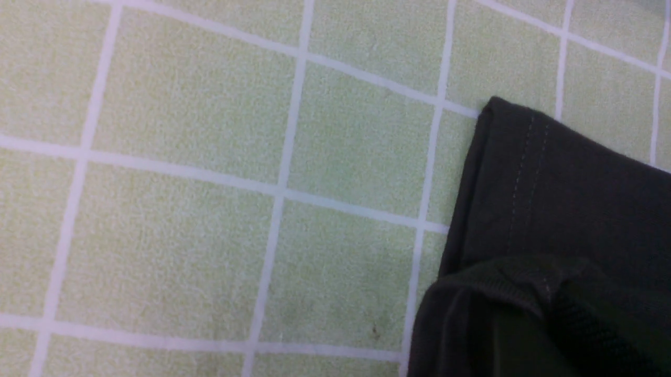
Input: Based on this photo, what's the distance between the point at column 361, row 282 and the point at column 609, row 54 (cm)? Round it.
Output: 13 centimetres
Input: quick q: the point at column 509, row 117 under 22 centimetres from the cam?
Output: Yes
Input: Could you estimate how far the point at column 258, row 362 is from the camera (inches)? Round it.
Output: 5 inches
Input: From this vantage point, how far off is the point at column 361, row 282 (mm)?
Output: 134 millimetres
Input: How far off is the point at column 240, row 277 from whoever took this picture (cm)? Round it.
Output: 12 centimetres
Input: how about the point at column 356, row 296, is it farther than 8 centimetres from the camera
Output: Yes
